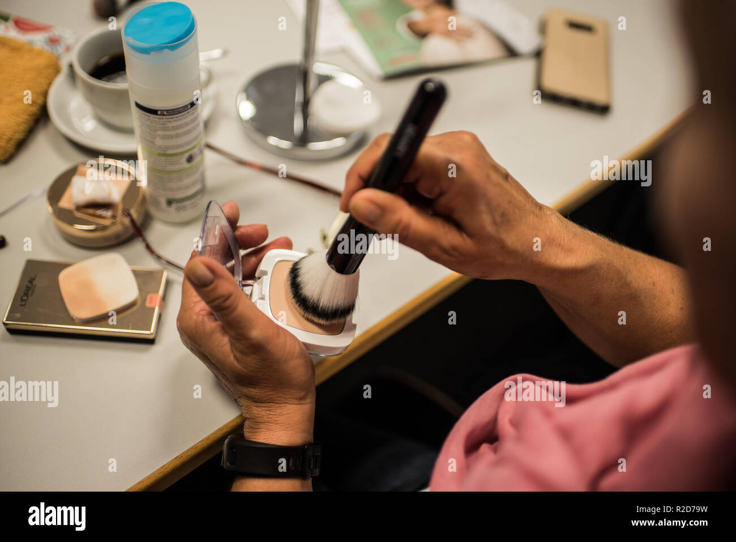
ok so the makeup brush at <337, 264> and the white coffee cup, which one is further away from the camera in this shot the white coffee cup
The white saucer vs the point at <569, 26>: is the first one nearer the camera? yes
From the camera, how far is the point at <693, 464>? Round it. 44 cm
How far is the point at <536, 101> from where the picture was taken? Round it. 77 cm
